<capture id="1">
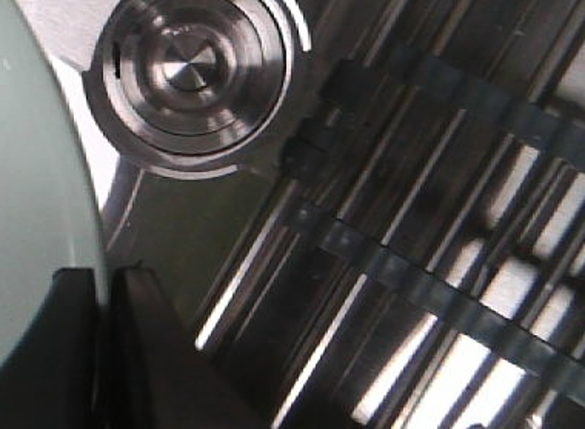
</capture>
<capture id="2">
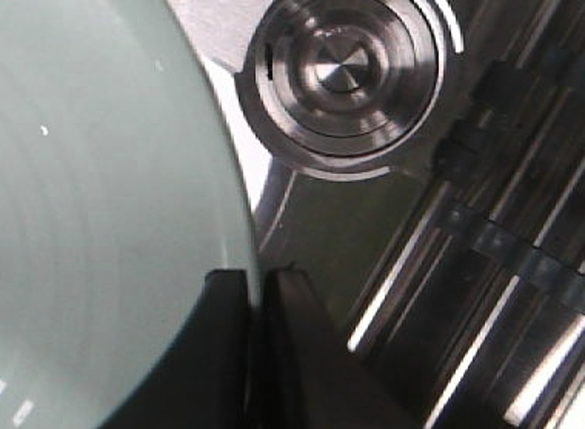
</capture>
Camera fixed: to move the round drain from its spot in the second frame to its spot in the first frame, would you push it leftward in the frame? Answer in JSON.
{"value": "yes"}
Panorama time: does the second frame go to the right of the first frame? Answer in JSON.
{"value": "no"}
